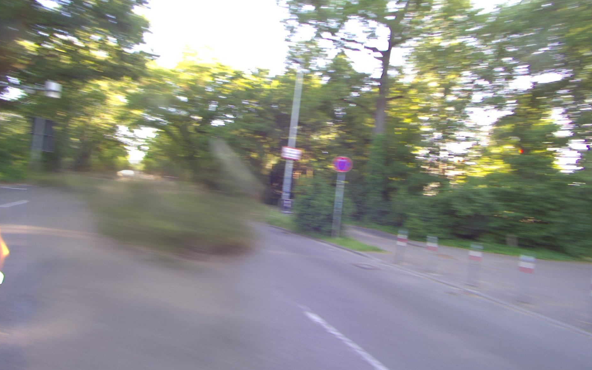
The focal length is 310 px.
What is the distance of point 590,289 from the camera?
329 inches

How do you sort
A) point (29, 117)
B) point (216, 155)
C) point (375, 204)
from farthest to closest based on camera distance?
1. point (29, 117)
2. point (216, 155)
3. point (375, 204)

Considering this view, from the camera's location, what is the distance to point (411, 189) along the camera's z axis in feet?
70.9

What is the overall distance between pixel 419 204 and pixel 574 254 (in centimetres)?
709

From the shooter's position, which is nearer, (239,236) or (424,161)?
(239,236)

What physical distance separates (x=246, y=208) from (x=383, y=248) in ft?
35.9

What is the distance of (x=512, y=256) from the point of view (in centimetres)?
1403

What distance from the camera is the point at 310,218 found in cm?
1284

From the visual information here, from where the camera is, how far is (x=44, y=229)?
7.52 meters

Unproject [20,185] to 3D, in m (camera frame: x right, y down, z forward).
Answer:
(-19.69, 0.06, 22.47)

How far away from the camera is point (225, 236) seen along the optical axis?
1019cm

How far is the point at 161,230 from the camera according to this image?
380 inches

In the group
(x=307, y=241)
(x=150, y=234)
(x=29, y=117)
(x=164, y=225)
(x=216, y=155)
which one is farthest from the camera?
(x=29, y=117)

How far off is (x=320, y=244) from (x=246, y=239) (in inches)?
119

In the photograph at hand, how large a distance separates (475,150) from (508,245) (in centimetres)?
529

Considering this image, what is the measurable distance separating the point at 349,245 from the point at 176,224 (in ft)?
20.9

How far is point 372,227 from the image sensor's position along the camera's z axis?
61.9ft

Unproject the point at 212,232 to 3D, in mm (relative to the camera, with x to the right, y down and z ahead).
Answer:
(-2901, 1576, 10837)

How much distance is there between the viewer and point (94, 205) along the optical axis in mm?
14384

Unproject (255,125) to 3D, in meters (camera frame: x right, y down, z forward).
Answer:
(-3.41, -4.78, 26.60)

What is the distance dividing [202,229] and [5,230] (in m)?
5.22

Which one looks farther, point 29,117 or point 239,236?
point 29,117

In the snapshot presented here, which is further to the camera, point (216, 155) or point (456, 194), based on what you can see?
point (216, 155)
